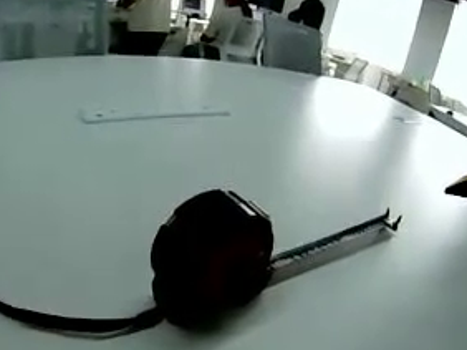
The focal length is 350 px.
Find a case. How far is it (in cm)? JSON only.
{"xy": [214, 256], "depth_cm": 21.2}
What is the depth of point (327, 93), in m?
1.186
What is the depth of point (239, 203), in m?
0.228
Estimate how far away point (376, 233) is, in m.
0.403
